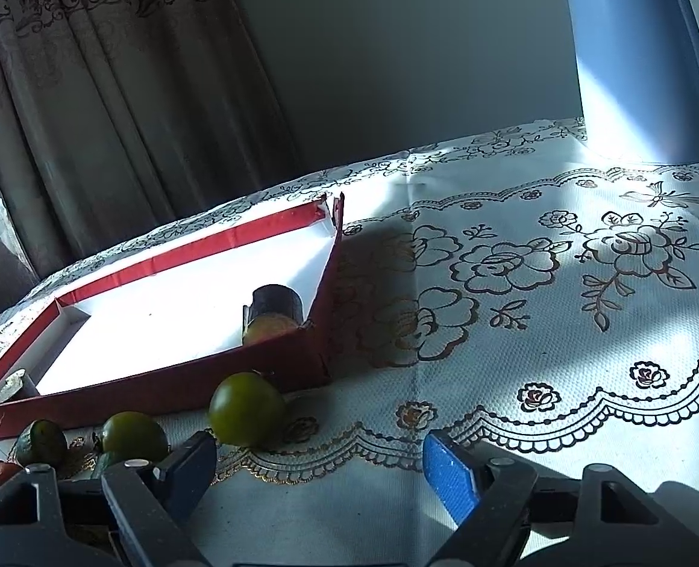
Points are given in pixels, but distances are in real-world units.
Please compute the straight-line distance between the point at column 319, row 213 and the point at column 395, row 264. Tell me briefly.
approx 3.7 inches
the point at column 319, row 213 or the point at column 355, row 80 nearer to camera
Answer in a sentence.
The point at column 319, row 213 is in front.
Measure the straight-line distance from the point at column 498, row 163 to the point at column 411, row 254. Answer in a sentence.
They're about 8.1 inches apart.
